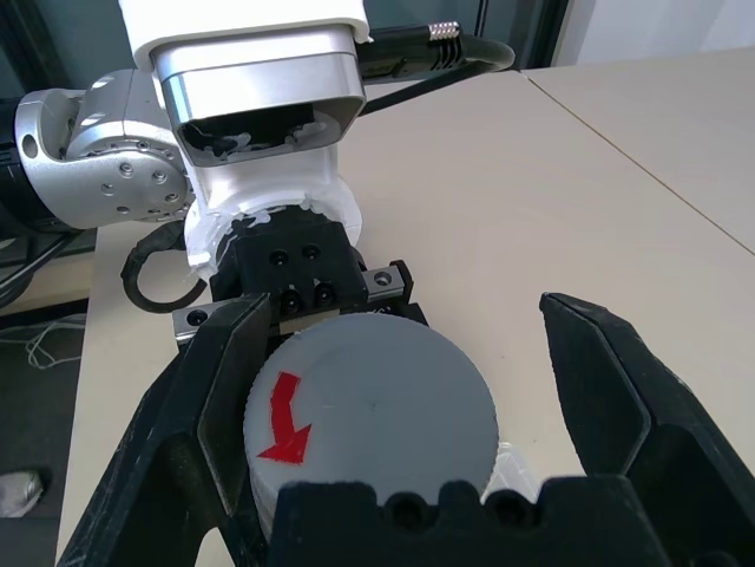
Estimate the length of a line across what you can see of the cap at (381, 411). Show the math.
True span ≈ 5.1 cm
Edge pixels: (245, 441), (488, 388)
Apparent span = sqrt((488 - 245)^2 + (441 - 388)^2) = 249 px
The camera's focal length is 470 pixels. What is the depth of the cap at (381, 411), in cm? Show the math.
Depth = focal length * true span / apparent span = 470 * 5.1 / 249 = 9.6 cm
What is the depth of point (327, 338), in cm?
10.6
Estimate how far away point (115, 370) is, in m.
0.344
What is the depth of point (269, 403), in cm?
9.3
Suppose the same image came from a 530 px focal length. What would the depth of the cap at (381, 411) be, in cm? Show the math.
Depth = focal length * true span / apparent span = 530 * 5.1 / 249 = 10.9 cm
